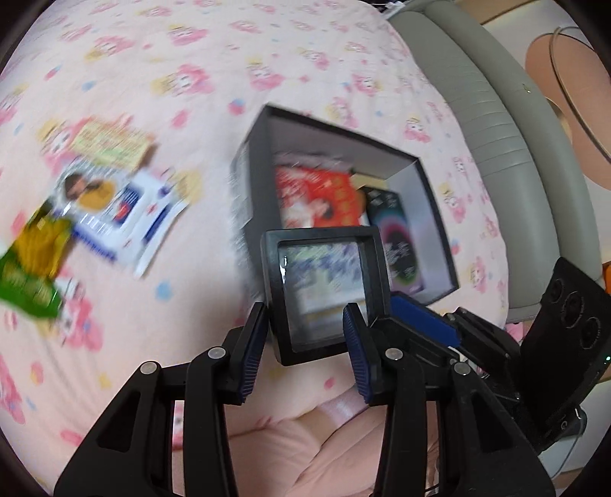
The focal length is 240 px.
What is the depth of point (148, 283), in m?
0.194
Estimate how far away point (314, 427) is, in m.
0.251
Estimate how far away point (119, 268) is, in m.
0.179
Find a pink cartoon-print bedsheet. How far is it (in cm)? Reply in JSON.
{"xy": [187, 71], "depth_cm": 25.8}
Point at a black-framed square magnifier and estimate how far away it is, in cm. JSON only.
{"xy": [315, 270], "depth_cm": 14.4}
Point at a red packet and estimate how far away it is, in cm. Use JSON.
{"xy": [315, 197], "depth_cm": 28.7}
